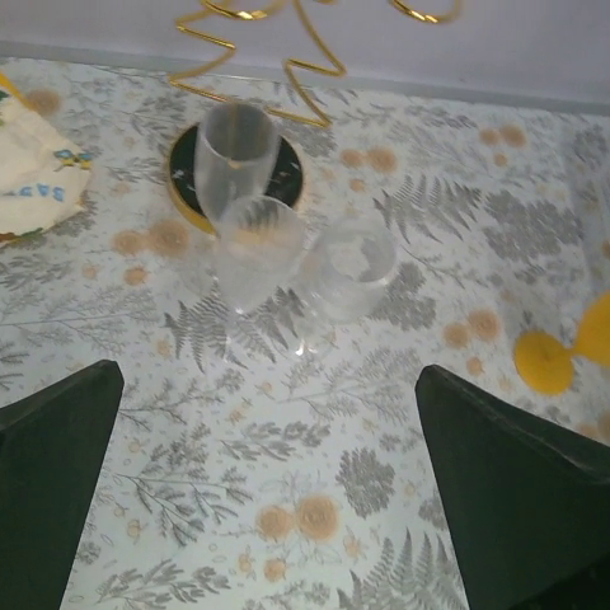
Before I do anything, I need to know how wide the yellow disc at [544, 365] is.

75 millimetres

